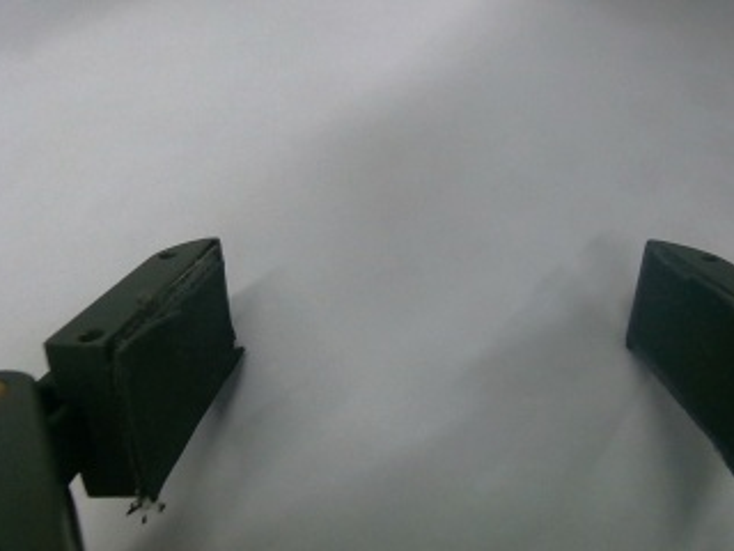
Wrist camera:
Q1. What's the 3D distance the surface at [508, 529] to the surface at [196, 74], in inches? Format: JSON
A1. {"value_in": 5.1}

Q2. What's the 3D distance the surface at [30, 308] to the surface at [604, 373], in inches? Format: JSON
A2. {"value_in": 4.7}

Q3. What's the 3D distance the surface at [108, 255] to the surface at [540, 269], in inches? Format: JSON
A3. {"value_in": 3.8}

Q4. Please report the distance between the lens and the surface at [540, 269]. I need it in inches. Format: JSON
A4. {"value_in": 4.3}

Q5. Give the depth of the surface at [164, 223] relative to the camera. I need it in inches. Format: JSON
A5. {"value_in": 4.6}

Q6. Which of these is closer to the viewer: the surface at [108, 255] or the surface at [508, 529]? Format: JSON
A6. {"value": "surface at [508, 529]"}

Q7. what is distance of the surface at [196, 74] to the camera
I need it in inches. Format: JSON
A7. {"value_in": 5.3}

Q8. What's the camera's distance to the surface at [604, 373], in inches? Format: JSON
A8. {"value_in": 3.9}

